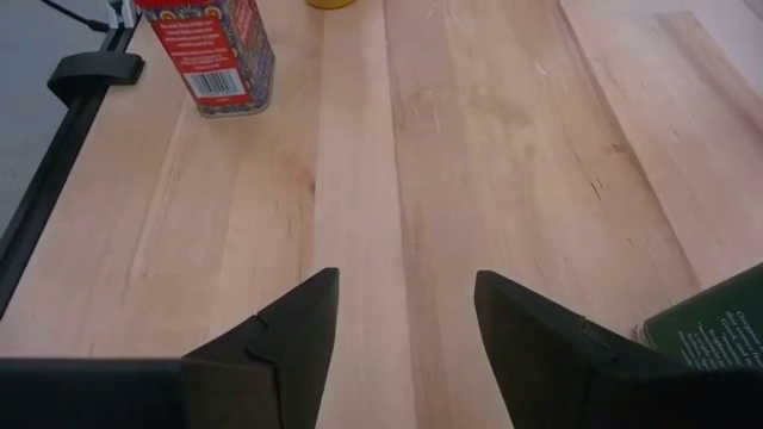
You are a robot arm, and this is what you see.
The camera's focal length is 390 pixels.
How should I move — left/right, up/down — so the gripper aims at the red-lidded can at pixel [210, 30]? I need it in centimetres.

9.8cm left and 7.6cm up.

How should I move — left/right, up/down — so the gripper aims at the green-lidded jar at pixel [706, 331]? I need it in centimetres.

10.0cm right and 2.6cm down.

How far forward along the gripper's axis does the green-lidded jar at pixel [706, 331] sit relative to the gripper's fingertips? I need it in centimetres.

Looks like 1.2cm.

